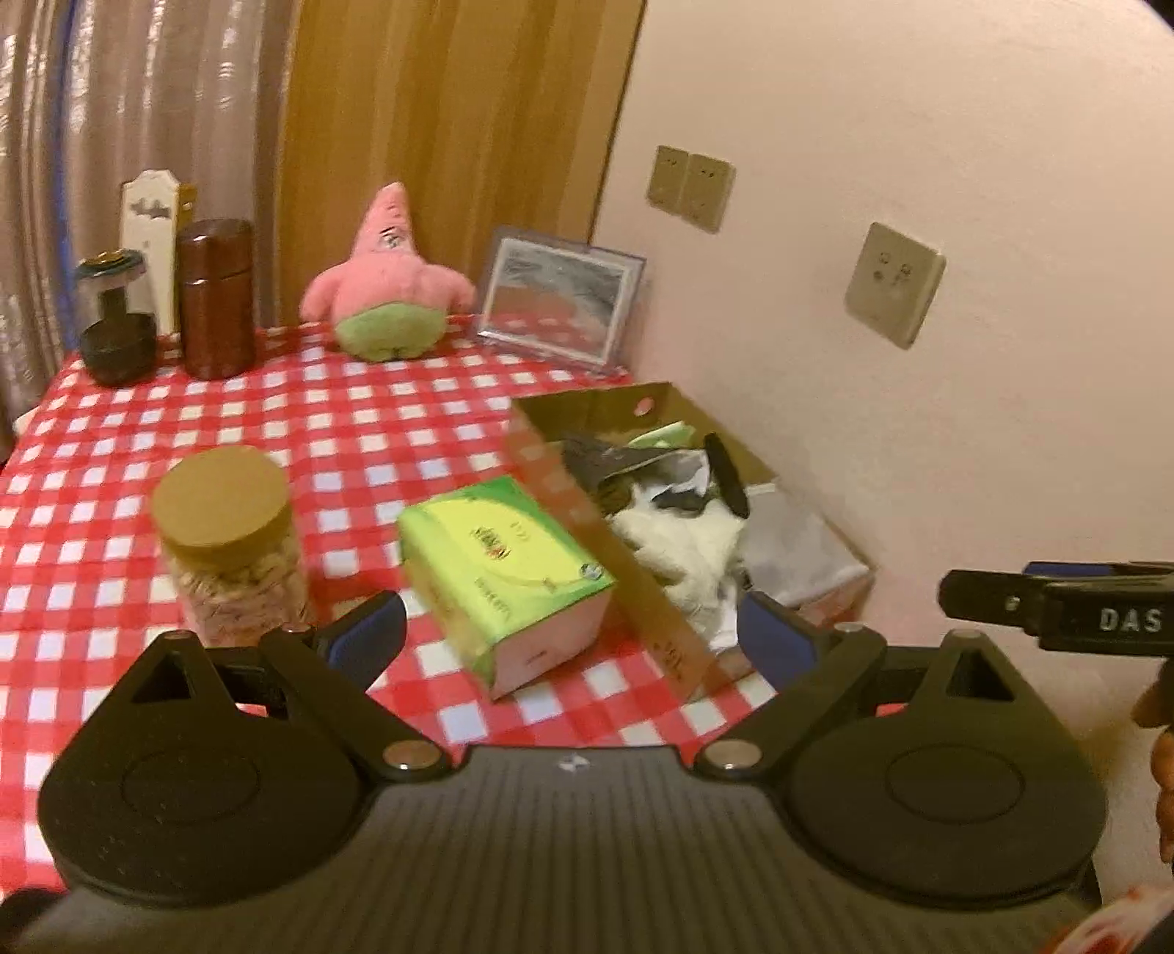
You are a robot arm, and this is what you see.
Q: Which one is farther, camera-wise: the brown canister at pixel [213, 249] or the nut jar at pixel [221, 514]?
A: The brown canister
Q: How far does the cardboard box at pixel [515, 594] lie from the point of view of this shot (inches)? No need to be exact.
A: 13 inches
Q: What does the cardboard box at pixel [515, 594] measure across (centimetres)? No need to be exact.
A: 11 centimetres
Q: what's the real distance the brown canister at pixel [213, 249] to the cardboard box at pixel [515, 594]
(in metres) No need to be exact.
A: 0.55 metres
